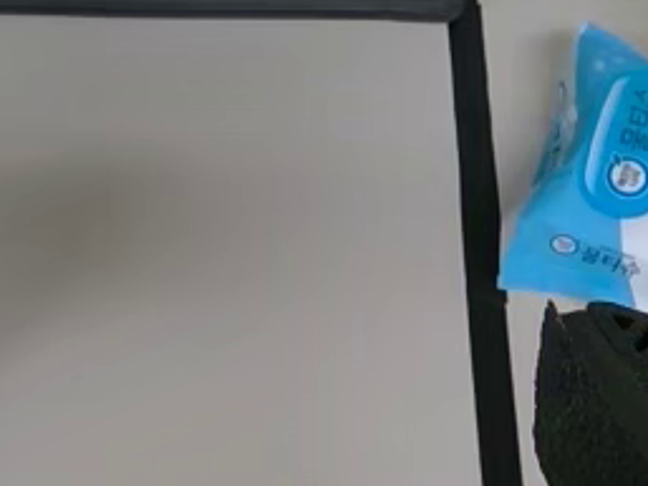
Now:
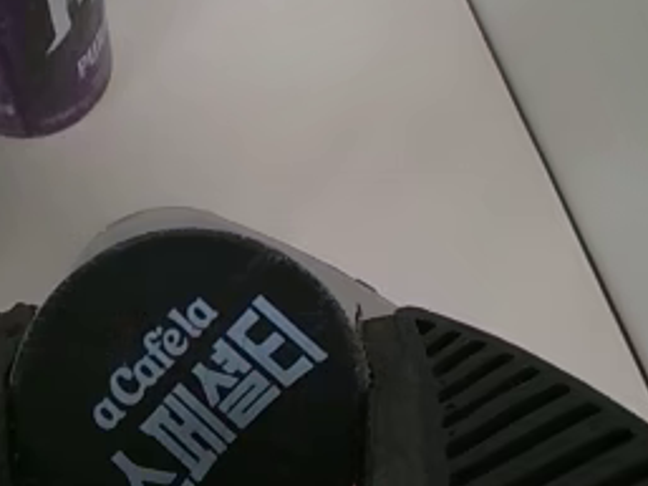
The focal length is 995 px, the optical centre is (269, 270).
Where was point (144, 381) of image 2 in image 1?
out of view
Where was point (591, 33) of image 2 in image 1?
out of view
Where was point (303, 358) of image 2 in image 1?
moved
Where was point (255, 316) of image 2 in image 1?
moved
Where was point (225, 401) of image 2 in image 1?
out of view
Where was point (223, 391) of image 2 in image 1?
out of view
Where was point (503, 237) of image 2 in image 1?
out of view
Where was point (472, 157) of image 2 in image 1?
out of view
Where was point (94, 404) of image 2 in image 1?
out of view
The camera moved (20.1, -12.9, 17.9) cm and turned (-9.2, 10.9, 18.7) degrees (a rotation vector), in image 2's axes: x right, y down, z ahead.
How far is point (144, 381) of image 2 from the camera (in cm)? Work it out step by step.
Same point in image 1: out of view, so can't triangulate
Depth by eye ≈ 10.1 cm
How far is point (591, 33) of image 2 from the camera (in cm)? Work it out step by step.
Same point in image 1: out of view, so can't triangulate
Depth by eye ≈ 30.5 cm
